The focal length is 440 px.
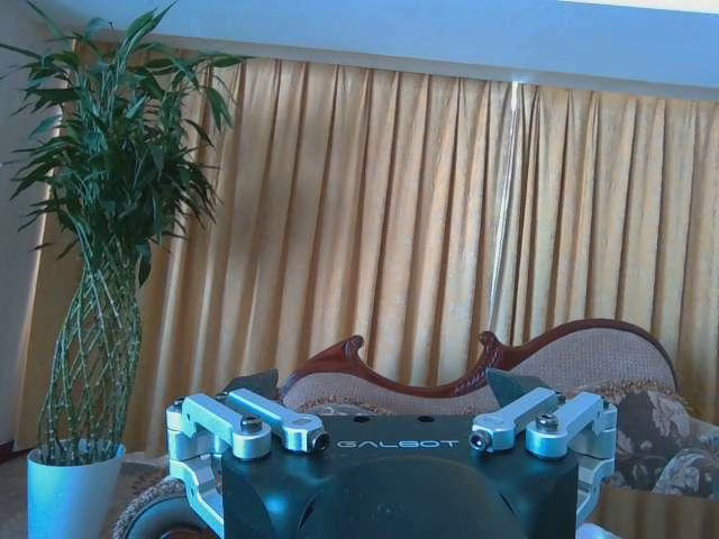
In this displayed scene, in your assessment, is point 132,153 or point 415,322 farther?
point 415,322

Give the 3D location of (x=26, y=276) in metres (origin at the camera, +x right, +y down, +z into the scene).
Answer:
(-1.799, 0.007, 2.354)

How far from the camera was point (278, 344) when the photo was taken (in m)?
2.450

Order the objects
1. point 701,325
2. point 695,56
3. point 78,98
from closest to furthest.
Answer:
point 78,98 < point 695,56 < point 701,325

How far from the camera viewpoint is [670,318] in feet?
7.932

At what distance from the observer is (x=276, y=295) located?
245.7 centimetres

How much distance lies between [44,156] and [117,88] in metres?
0.386

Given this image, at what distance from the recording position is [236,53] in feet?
7.934

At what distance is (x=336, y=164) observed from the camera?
2477 millimetres

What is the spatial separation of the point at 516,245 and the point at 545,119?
29.39 inches

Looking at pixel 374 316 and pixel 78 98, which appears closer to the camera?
pixel 78 98

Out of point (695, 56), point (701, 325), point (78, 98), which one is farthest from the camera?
point (701, 325)

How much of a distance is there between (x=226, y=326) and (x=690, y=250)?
2.617 meters

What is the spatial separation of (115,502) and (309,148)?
1981mm

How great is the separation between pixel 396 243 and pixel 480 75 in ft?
3.411

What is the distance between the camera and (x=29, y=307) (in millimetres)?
2391

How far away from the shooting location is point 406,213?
2.445 metres

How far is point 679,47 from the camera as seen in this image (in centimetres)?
190.2

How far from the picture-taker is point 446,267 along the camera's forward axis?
2431mm

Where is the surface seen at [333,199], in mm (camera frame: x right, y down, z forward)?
(-158, -425, 2469)

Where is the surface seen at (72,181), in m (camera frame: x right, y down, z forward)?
(-1.101, -0.359, 1.670)

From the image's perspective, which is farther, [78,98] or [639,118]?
[639,118]

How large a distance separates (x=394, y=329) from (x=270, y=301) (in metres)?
0.705
